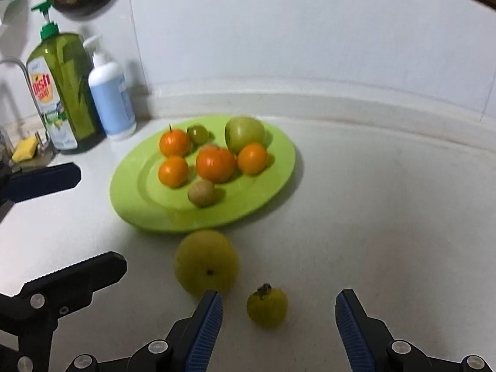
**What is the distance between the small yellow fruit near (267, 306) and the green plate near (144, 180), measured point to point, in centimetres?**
In the real scene, the small yellow fruit near (267, 306) and the green plate near (144, 180) are separated by 22.2 cm, point to point.

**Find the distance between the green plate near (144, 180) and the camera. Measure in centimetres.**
Looking through the camera, the green plate near (144, 180) is about 29.3 cm away.

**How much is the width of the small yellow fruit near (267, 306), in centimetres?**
To grasp the small yellow fruit near (267, 306), the gripper must open about 2.8 cm.

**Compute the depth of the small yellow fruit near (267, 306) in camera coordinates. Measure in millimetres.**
Along the camera's viewing axis, the small yellow fruit near (267, 306) is 171 mm out.

